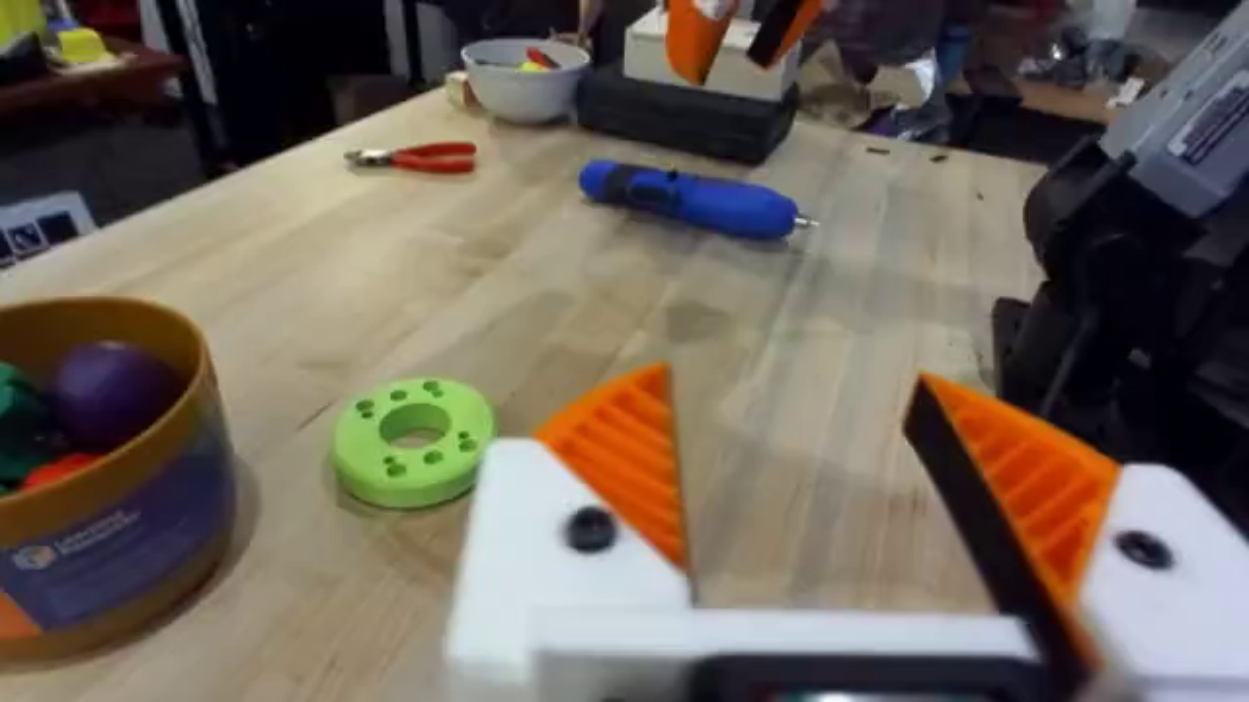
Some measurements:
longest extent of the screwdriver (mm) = 213
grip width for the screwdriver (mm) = 45
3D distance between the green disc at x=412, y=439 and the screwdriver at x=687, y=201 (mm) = 346
